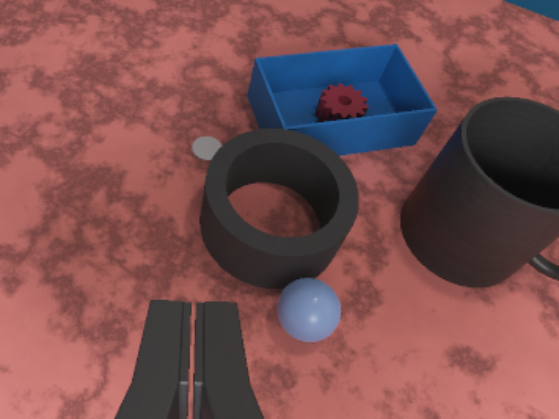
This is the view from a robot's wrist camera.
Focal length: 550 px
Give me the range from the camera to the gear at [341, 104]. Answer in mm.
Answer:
453 mm
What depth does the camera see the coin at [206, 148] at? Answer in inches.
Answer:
16.9 in
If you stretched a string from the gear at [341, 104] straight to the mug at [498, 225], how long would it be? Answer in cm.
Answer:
16.2 cm
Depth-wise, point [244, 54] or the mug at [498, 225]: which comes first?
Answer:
the mug at [498, 225]
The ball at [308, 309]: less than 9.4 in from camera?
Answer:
no
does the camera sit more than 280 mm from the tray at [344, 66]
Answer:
yes
